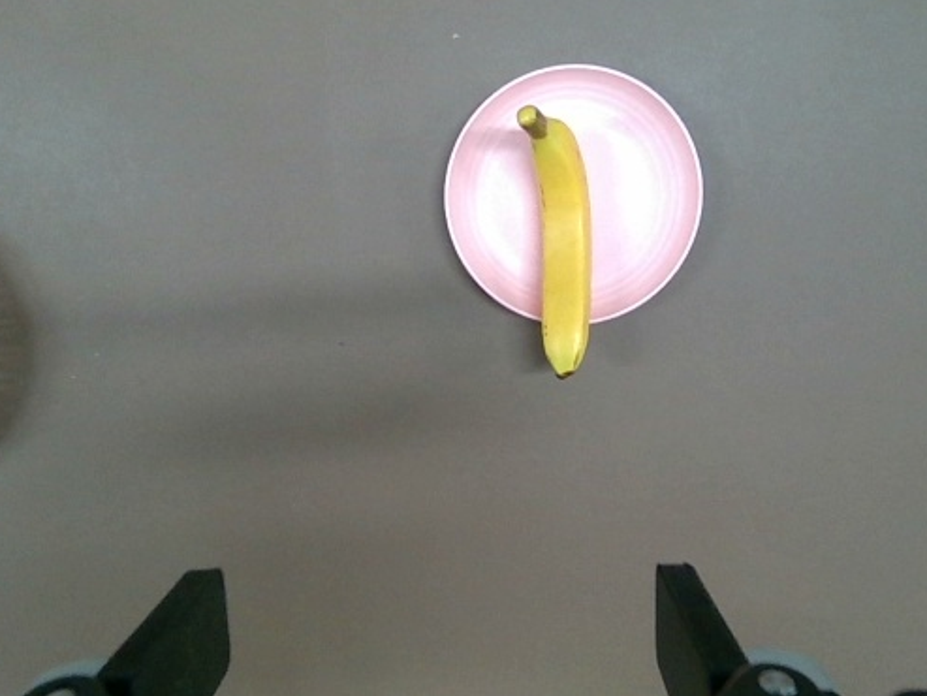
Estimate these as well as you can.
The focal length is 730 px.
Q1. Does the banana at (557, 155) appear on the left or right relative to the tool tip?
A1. right

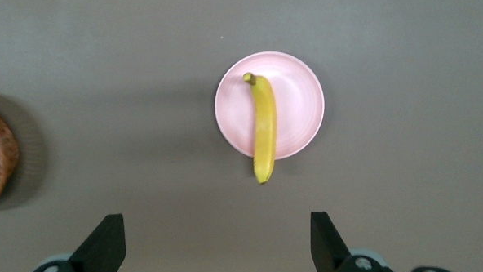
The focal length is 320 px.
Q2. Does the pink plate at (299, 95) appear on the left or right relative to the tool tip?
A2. right

